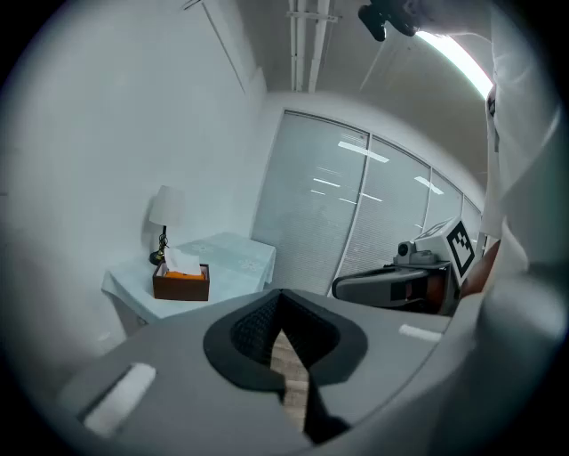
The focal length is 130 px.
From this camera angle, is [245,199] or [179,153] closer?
[179,153]

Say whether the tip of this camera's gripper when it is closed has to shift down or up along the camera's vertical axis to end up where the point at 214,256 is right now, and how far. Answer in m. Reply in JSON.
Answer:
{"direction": "down", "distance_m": 0.142}

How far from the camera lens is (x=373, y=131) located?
133.6 centimetres

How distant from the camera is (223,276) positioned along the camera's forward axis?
64.4 centimetres

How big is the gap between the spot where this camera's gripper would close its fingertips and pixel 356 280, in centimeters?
6.7

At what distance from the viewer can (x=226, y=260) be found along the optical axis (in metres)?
0.825

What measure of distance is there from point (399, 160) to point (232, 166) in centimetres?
208.6

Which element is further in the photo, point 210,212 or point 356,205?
point 356,205

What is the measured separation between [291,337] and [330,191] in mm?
1525

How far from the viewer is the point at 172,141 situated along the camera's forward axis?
20.09 inches

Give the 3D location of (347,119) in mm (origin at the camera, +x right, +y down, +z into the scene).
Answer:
(805, -1364, 1348)

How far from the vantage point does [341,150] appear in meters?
1.396

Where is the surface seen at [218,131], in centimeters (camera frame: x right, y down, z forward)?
(-50.3, -73.3, 84.1)

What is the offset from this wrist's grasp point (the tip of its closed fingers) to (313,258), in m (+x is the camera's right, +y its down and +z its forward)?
(0.330, 0.312, 1.386)

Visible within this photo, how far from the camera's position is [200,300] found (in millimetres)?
425

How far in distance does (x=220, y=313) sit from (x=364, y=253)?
5.687 feet

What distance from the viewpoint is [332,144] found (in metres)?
1.397

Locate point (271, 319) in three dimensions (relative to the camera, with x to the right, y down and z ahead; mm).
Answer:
(-9, 67, 86)

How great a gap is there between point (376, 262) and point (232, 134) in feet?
6.945

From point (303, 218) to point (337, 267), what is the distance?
0.707 meters

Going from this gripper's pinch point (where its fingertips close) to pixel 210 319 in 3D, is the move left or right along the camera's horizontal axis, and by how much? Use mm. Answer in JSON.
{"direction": "left", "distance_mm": 47}

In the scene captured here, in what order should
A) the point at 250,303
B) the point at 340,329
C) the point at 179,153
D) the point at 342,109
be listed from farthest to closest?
the point at 342,109, the point at 179,153, the point at 250,303, the point at 340,329

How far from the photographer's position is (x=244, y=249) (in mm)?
1116

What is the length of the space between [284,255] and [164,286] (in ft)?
4.066

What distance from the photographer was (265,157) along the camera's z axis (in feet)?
4.690

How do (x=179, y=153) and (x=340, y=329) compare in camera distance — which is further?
(x=179, y=153)

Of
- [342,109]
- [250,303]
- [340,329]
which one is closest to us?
[340,329]
